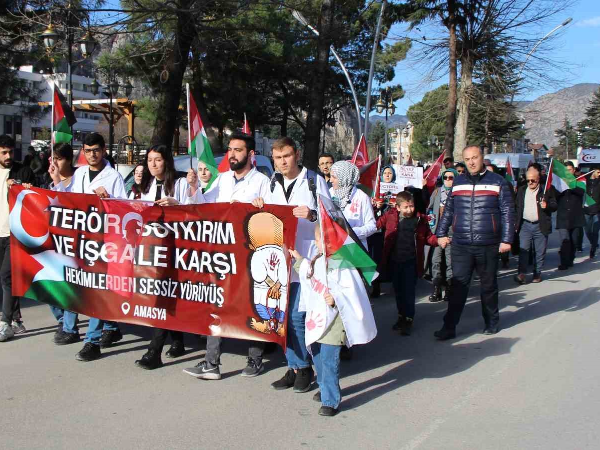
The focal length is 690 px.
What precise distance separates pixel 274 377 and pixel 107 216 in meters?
2.05

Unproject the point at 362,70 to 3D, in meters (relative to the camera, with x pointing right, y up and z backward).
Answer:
(3.15, 7.70, -34.23)

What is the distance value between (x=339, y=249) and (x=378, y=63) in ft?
91.9

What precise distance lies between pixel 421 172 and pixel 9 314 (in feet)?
22.3

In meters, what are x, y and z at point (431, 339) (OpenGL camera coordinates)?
(1.34, -1.17, -6.97)

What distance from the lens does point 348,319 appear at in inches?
185

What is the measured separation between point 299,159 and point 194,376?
1.96 m

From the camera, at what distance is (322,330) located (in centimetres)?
471

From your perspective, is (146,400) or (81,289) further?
(81,289)

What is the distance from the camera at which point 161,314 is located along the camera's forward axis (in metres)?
5.86

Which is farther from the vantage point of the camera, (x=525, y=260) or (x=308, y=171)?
(x=525, y=260)

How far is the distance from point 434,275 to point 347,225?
502 cm

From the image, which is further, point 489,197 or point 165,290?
point 489,197

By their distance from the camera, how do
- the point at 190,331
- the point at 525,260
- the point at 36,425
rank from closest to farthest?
the point at 36,425, the point at 190,331, the point at 525,260

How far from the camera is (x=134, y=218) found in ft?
19.7

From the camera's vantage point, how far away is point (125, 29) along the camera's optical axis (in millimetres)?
14002

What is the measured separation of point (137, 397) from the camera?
5.13 m

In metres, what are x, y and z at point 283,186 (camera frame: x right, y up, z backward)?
(-0.12, 0.30, -5.27)

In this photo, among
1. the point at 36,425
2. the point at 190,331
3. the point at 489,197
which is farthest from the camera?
the point at 489,197

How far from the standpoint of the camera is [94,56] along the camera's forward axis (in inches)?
784

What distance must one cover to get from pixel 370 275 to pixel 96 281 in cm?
266

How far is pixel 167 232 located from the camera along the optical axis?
5.86 meters

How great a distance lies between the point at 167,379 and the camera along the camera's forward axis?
5.60m
